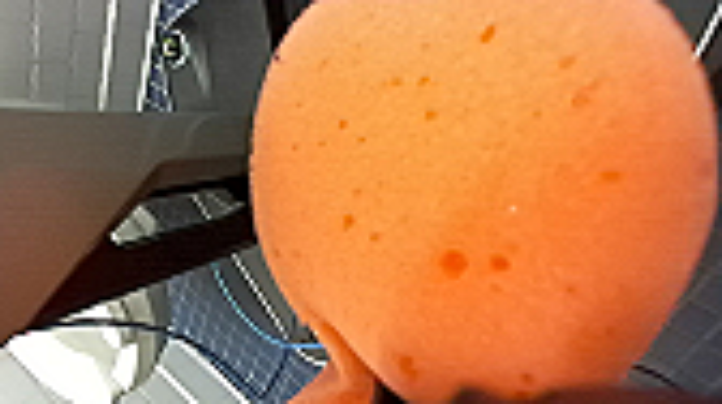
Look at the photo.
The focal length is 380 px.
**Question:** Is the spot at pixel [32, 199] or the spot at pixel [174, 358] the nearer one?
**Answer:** The spot at pixel [32, 199]

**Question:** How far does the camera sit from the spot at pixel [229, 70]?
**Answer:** 51.6 centimetres

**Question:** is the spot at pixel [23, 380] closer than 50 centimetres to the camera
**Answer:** No

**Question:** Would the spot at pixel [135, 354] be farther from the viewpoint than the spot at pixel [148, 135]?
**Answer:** Yes

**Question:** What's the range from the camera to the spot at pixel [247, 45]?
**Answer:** 49.7 centimetres

